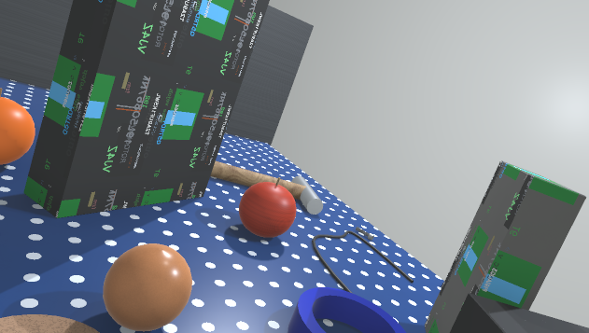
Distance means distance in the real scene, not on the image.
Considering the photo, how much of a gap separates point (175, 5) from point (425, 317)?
412 mm

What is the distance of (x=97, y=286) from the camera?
0.319 metres

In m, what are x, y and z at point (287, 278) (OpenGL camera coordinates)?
(-0.008, -0.114, -0.433)

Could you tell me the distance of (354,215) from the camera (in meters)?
0.734

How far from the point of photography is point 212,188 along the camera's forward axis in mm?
609

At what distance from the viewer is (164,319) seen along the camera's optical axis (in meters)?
0.276

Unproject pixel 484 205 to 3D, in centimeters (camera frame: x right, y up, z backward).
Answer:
(18.1, -3.7, -39.5)

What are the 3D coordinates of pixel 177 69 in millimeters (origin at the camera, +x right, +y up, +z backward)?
(-120, 100, -433)

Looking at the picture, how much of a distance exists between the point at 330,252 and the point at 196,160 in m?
0.205

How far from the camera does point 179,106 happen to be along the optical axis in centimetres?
45.8

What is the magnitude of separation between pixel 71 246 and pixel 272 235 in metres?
0.210

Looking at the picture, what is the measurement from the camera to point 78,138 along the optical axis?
0.372 meters

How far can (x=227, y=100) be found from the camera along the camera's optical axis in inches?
20.55

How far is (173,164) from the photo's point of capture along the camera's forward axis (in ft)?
1.603

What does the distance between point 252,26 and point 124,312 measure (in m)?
0.355

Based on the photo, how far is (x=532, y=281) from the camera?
1.064 ft
